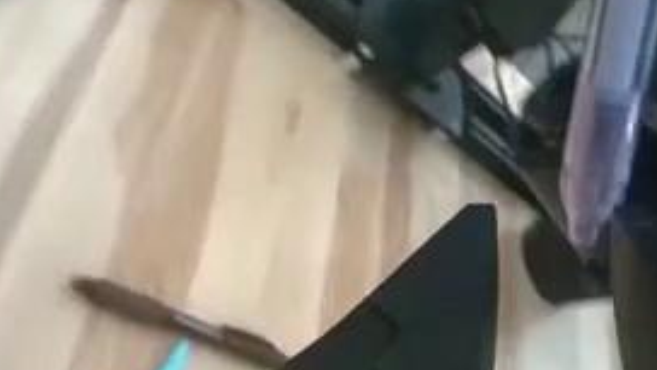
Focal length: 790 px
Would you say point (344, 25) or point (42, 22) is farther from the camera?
Point (344, 25)
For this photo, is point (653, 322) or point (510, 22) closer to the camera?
Point (653, 322)
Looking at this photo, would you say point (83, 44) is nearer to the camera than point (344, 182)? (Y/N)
Y
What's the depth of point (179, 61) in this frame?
About 0.488 meters
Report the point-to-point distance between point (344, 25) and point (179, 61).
About 0.156 meters
